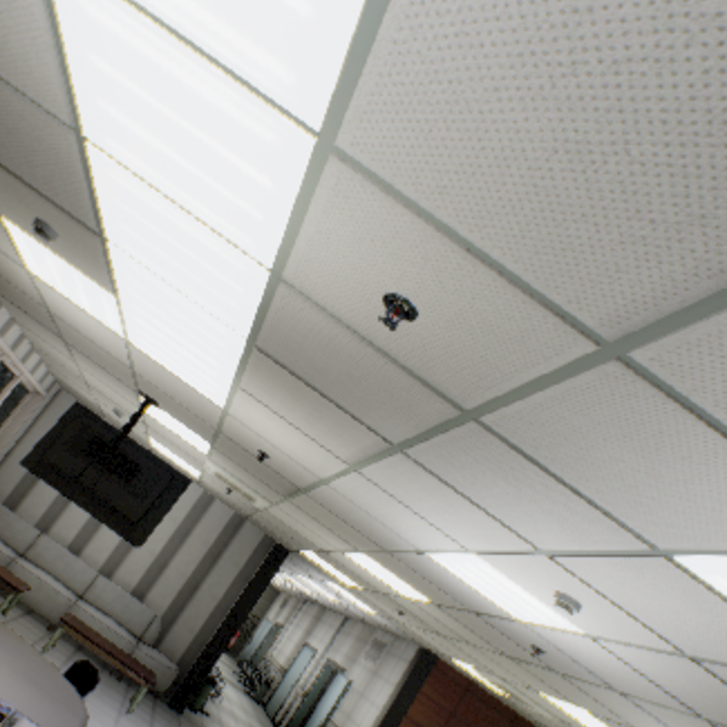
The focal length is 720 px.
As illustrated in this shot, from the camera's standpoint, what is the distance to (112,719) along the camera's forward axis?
27.4ft

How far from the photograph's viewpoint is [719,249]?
1636 millimetres

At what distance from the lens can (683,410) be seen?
7.19 feet

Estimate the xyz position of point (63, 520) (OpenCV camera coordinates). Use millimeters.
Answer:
(-5179, 2707, 11568)

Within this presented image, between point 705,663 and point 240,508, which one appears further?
point 240,508

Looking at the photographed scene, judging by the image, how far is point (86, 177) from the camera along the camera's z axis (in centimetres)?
330

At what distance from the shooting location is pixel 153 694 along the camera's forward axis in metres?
11.2

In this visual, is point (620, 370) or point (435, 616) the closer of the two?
point (620, 370)

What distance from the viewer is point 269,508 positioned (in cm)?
929

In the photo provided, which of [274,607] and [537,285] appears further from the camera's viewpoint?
[274,607]

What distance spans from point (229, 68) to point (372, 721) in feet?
41.7

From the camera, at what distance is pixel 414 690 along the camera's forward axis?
1238 cm

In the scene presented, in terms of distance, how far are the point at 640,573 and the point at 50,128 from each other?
3.35 meters

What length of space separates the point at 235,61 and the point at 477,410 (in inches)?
65.3

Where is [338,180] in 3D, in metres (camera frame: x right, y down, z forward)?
(-0.09, -0.53, 2.18)

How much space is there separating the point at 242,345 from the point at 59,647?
825 cm

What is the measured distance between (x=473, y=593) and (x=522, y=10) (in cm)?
546

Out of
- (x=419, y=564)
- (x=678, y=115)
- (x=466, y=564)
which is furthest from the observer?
(x=419, y=564)

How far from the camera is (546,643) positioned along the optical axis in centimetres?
608

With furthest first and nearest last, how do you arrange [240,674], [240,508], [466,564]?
[240,674] → [240,508] → [466,564]

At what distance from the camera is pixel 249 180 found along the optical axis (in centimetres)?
247

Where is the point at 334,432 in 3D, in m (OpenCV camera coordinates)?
(-0.20, 0.45, 4.46)

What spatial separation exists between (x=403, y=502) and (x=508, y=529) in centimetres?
99
